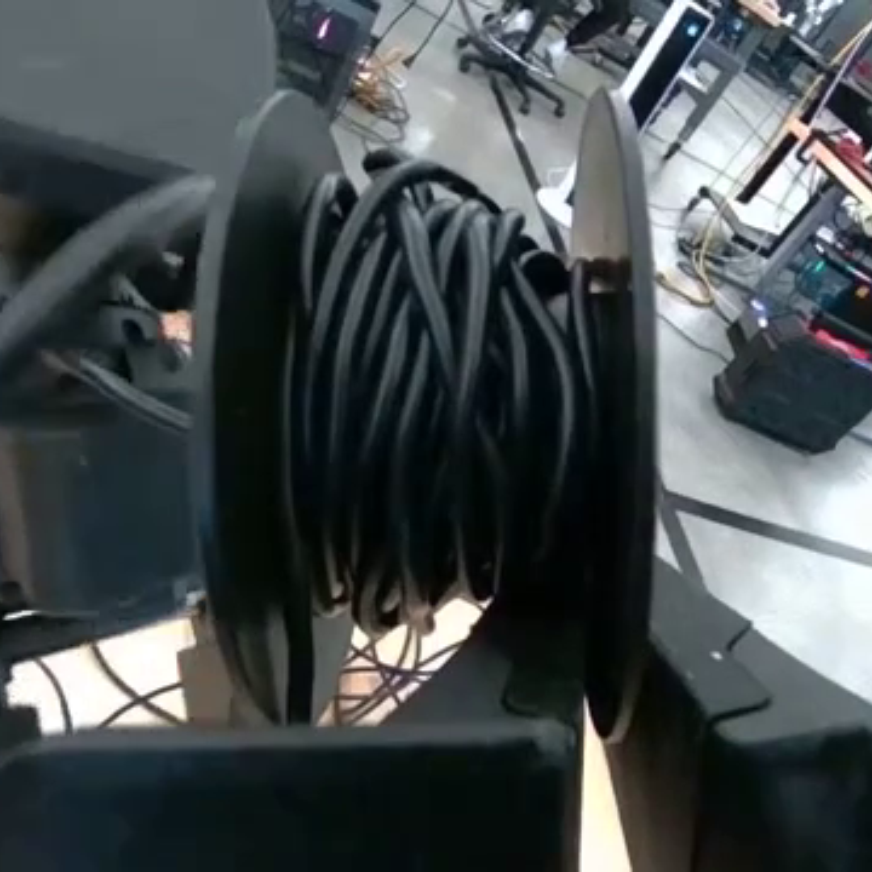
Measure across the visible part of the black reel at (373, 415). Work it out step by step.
Actual size ~ 4.3 cm
Edges: (194, 415), (655, 415)
Size in pixels = 655 - 194 = 461 px
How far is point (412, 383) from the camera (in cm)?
8.8
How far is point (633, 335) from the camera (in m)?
0.074
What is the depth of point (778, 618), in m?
2.000
